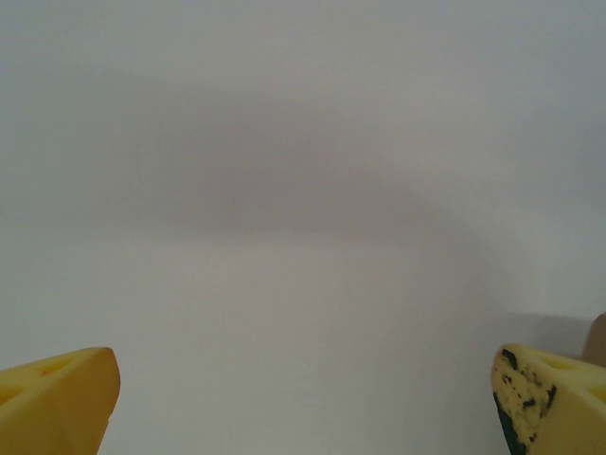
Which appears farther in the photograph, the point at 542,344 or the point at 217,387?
the point at 542,344

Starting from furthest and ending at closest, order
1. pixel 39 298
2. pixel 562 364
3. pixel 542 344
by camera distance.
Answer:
pixel 542 344 → pixel 39 298 → pixel 562 364

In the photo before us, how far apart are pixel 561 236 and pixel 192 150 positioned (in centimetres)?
26.2

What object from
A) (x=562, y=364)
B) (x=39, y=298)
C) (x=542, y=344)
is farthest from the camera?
(x=542, y=344)

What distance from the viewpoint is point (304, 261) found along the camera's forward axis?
23.4cm

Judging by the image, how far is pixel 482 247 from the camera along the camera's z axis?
25.1 cm

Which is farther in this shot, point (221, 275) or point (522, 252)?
point (522, 252)

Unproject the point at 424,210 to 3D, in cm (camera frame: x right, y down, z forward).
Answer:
(8.5, -1.1, 25.1)

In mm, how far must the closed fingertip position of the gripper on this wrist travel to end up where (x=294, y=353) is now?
134

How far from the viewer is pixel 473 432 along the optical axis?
0.734 ft

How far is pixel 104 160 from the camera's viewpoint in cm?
23.1

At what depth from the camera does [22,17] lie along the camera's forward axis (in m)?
0.24

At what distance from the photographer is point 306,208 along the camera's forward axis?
241 millimetres

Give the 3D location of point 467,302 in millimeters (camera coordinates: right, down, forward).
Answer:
(109, 49, 241)

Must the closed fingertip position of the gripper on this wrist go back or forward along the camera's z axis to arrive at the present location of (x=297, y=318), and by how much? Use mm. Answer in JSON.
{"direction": "forward", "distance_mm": 133}

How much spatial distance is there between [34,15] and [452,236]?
1.037 ft

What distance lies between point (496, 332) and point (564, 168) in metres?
0.14

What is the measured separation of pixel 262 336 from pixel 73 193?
144mm

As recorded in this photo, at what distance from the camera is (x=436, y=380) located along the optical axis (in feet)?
0.75

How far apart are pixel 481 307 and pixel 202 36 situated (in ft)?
0.87

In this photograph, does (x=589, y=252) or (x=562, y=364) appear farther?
(x=589, y=252)

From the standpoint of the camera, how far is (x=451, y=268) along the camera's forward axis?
24.5 centimetres

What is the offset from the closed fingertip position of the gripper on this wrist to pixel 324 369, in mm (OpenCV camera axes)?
(13, 50, 128)

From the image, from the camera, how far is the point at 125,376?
20.7 centimetres

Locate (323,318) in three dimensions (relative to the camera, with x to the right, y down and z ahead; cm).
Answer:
(1.5, 5.5, 22.8)

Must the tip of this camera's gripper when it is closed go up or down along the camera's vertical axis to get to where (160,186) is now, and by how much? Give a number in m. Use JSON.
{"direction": "up", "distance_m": 0.060}

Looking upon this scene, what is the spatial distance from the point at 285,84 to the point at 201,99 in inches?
2.31
